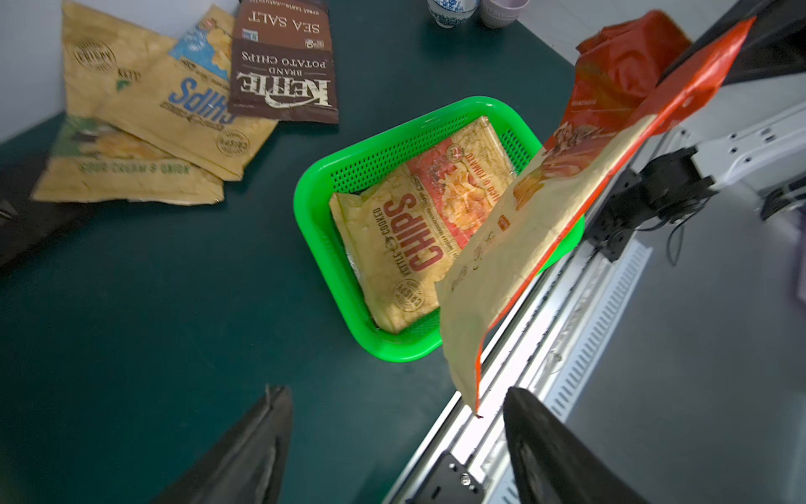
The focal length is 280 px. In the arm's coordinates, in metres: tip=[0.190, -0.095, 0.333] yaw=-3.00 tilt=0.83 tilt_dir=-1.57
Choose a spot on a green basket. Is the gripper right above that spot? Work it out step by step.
Green basket: at (354, 169)
Spot straight below the gripper: (364, 366)
Offset right in the image ≈ -0.027 m
Offset up in the image ≈ 0.243 m
Image right, in the arm's axes = (cos(yaw), sin(yaw)) = (cos(-3.00), sin(-3.00)) = (-0.990, -0.141)
Image up, in the arm's axes = (-sin(yaw), cos(yaw)) = (0.141, -0.990)
Move = offset right × image right + offset up × image up = -0.027 × (-0.990, -0.141) + 0.243 × (0.141, -0.990) = (0.061, -0.237) m
Target = tip + move = (0.190, -0.095) + (0.061, -0.237) = (0.251, -0.332) m
Distance to move = √(0.061² + (-0.237)²) = 0.245 m
Lined up (within 0.02 m)? 0.245 ≥ 0.02, so no
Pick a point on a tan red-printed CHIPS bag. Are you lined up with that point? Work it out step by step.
Tan red-printed CHIPS bag: at (407, 226)
Spot straight below the gripper: (364, 366)
Offset right in the image ≈ 0.053 m
Offset up in the image ≈ 0.178 m
Image right, in the arm's axes = (cos(yaw), sin(yaw)) = (cos(-3.00), sin(-3.00)) = (-0.990, -0.141)
Image up, in the arm's axes = (-sin(yaw), cos(yaw)) = (0.141, -0.990)
Move = offset right × image right + offset up × image up = 0.053 × (-0.990, -0.141) + 0.178 × (0.141, -0.990) = (-0.027, -0.184) m
Target = tip + move = (0.190, -0.095) + (-0.027, -0.184) = (0.163, -0.279) m
Distance to move = √((-0.027)² + (-0.184)²) = 0.186 m
Lined up (within 0.02 m)? 0.186 ≥ 0.02, so no
